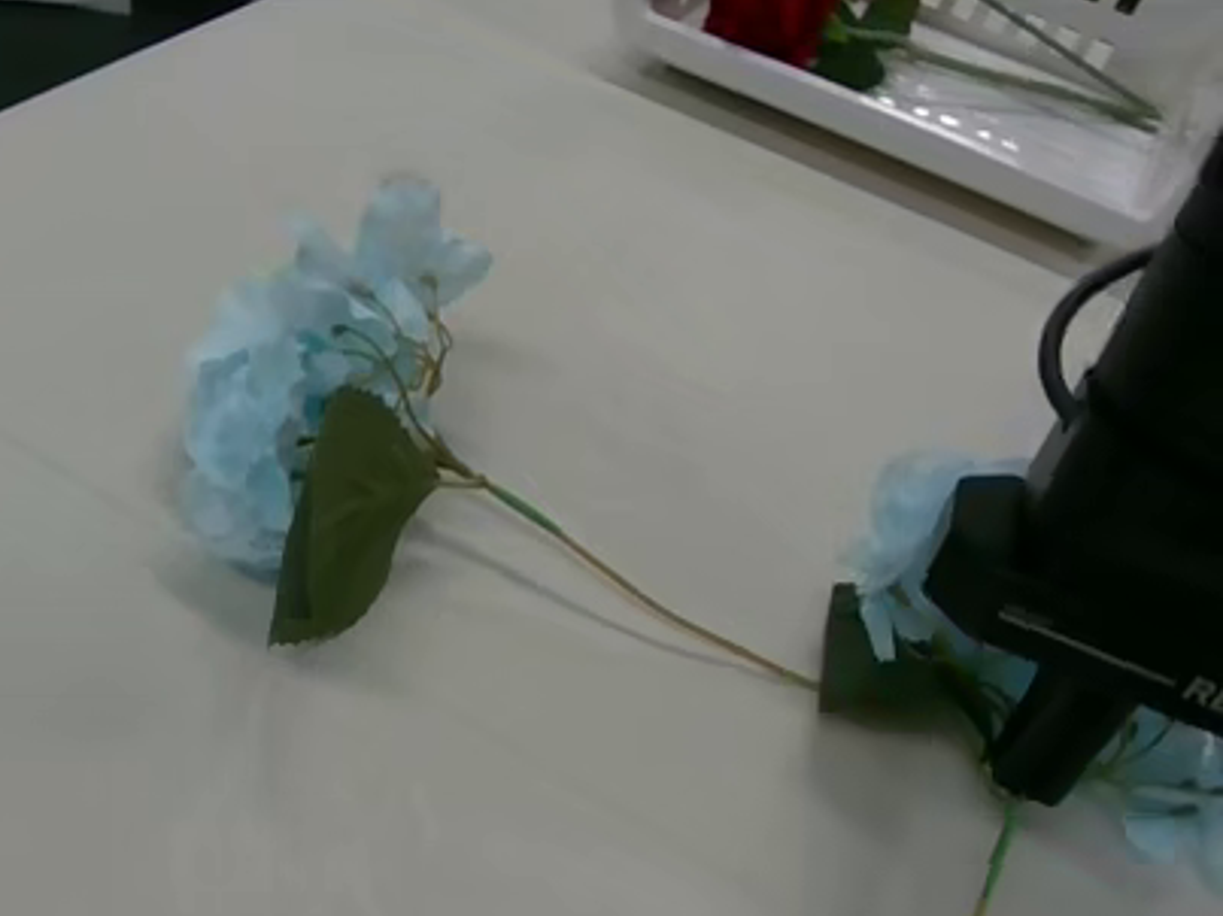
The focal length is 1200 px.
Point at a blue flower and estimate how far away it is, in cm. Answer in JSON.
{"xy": [265, 374], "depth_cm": 39.7}
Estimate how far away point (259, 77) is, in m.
0.672
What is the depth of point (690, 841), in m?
0.386
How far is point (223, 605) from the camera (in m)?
0.418
